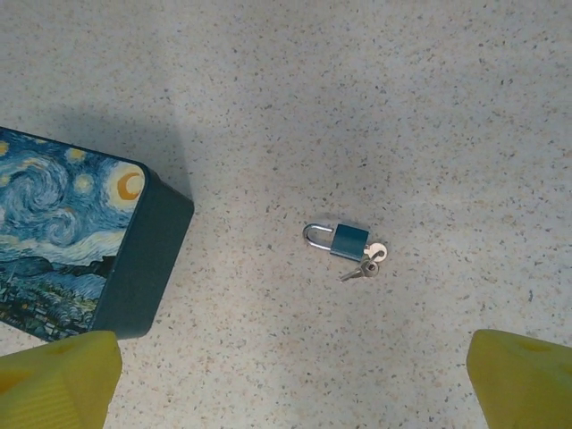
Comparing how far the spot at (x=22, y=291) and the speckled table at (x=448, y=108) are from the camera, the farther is the speckled table at (x=448, y=108).
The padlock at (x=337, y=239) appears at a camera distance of 267mm.
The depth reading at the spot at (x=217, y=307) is 281mm.
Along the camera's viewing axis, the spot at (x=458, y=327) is 246mm out.
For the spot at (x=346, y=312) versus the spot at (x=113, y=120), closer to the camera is the spot at (x=346, y=312).
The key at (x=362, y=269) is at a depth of 267mm.
